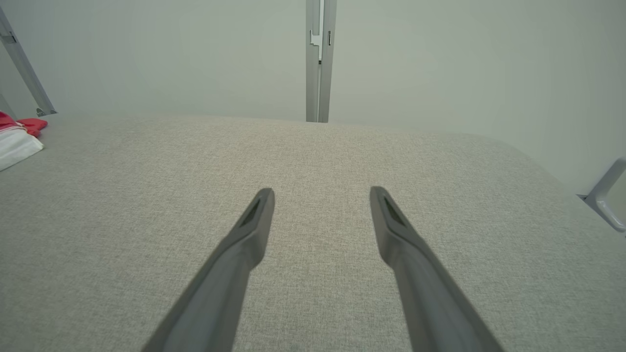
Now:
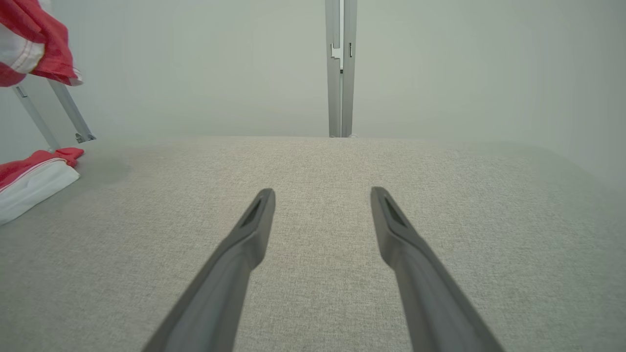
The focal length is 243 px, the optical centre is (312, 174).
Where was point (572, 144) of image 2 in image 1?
[527, 142]
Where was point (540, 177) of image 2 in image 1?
[491, 163]
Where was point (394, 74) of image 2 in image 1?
[370, 65]
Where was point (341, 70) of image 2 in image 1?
[319, 58]
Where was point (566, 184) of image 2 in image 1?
[513, 170]
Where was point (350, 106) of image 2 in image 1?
[327, 94]
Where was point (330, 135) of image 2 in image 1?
[307, 119]
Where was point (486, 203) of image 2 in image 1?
[441, 182]
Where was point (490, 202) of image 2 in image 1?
[445, 182]
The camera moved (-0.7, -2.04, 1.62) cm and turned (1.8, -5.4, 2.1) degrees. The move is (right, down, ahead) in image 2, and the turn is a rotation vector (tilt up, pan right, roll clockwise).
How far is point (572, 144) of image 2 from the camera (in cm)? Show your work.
Same point in image 1: (527, 142)
Lens distortion: too large to triangulate
Depth ≈ 67.0 cm
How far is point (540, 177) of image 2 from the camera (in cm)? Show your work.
Same point in image 1: (491, 163)
Lens distortion: too large to triangulate
Depth ≈ 33.8 cm
